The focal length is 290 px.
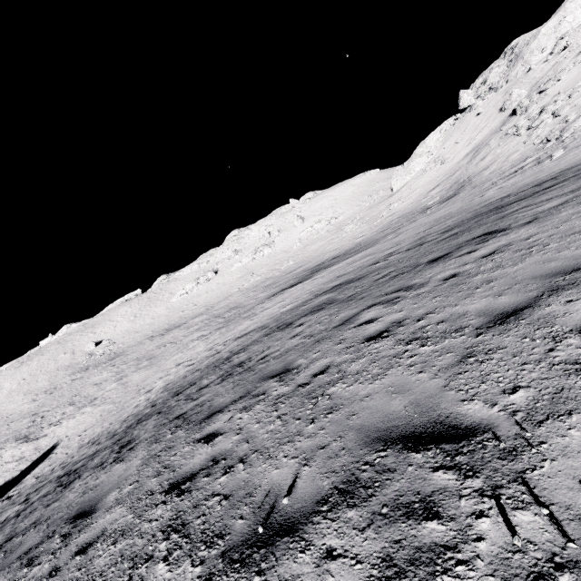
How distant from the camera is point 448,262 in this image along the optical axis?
8438 mm

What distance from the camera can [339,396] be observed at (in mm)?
4348

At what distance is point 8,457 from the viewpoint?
28.6m

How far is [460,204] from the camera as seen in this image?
24734 mm

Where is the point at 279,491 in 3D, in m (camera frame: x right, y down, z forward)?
(-0.12, 2.11, 3.05)

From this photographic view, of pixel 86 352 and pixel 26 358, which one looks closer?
pixel 86 352

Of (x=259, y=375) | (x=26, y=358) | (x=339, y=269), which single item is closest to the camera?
(x=259, y=375)

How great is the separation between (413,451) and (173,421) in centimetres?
692

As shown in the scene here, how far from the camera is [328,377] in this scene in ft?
16.9

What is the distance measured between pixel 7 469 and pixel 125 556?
35.2 meters

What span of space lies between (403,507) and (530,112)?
45600mm

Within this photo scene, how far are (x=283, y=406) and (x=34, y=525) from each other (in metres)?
6.42

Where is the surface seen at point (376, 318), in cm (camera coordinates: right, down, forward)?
(201, 65, 680)

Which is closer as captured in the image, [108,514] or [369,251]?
[108,514]

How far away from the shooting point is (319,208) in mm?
71375

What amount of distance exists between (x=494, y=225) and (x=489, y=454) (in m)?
10.5

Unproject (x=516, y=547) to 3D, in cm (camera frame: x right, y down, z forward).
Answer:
(134, 153, 172)

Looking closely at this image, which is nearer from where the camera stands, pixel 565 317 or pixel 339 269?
pixel 565 317

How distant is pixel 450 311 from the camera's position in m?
5.18

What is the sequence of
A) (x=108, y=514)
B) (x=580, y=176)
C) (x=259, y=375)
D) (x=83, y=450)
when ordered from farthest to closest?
(x=83, y=450) → (x=580, y=176) → (x=259, y=375) → (x=108, y=514)

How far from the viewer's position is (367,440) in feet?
10.3

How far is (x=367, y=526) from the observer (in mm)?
2242

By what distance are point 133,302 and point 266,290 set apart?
163ft
